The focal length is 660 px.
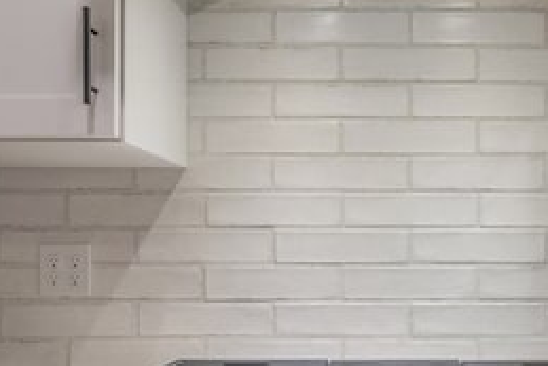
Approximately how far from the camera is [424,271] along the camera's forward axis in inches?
56.1

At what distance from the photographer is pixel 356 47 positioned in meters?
1.49

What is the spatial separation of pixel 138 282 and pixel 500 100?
2.95ft

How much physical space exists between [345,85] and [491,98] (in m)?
0.33

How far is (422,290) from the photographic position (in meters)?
1.42

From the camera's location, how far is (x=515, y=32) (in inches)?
56.4

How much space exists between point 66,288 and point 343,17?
33.6 inches

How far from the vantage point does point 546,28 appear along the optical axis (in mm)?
1421

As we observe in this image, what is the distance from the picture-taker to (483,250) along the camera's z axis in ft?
4.61

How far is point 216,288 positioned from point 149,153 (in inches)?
14.1

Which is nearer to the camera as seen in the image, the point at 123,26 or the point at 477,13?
the point at 123,26

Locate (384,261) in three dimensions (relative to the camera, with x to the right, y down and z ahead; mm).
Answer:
(247, 175, 1443)

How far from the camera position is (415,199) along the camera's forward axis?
144cm

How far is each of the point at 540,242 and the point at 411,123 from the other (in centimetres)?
39

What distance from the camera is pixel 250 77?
60.2 inches

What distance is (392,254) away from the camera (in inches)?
56.7

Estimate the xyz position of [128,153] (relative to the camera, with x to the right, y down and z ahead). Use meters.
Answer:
(-0.26, -0.05, 1.32)

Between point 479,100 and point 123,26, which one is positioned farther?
point 479,100

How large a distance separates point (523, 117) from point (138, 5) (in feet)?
2.66

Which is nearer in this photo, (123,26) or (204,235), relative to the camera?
(123,26)

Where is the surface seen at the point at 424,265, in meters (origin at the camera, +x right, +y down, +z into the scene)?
(0.34, 0.18, 1.43)
